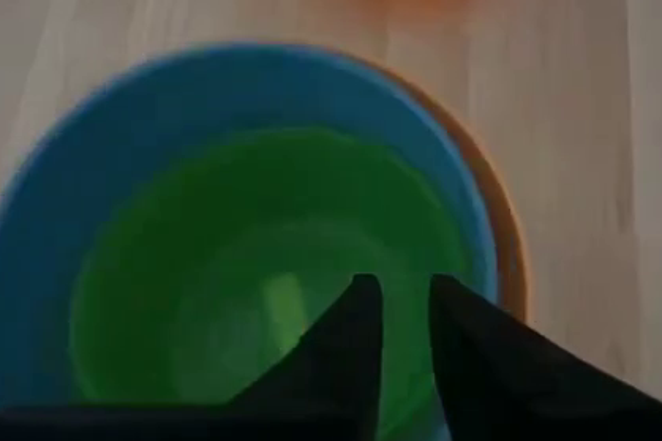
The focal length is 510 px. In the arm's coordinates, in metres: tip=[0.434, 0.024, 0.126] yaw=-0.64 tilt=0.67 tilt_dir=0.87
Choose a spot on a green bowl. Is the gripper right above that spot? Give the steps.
Green bowl: pixel (250, 290)
Where the gripper would land: (372, 336)
Error right in the image ≈ -0.053 m
Error up in the image ≈ 0.017 m
Image right, in the arm's axes = (cos(yaw), sin(yaw)) = (cos(-0.64), sin(-0.64)) = (0.802, -0.597)
Image up, in the arm's axes = (-sin(yaw), cos(yaw)) = (0.597, 0.802)
Move = error right × image right + error up × image up = -0.053 × (0.802, -0.597) + 0.017 × (0.597, 0.802) = (-0.032, 0.045) m
Goal = tip + move = (0.434, 0.024) + (-0.032, 0.045) = (0.402, 0.069) m
Length of the move = √((-0.032)² + 0.045²) = 0.055 m
Lined up (within 0.02 m)? 0.055 ≥ 0.02, so no
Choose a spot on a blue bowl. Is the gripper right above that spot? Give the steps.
Blue bowl: pixel (29, 218)
Where the gripper would land: (372, 336)
Error right in the image ≈ -0.111 m
Error up in the image ≈ 0.028 m
Image right, in the arm's axes = (cos(yaw), sin(yaw)) = (cos(-0.64), sin(-0.64)) = (0.802, -0.597)
Image up, in the arm's axes = (-sin(yaw), cos(yaw)) = (0.597, 0.802)
Move = error right × image right + error up × image up = -0.111 × (0.802, -0.597) + 0.028 × (0.597, 0.802) = (-0.072, 0.089) m
Goal = tip + move = (0.434, 0.024) + (-0.072, 0.089) = (0.362, 0.113) m
Length of the move = √((-0.072)² + 0.089²) = 0.114 m
Lined up (within 0.02 m)? 0.114 ≥ 0.02, so no
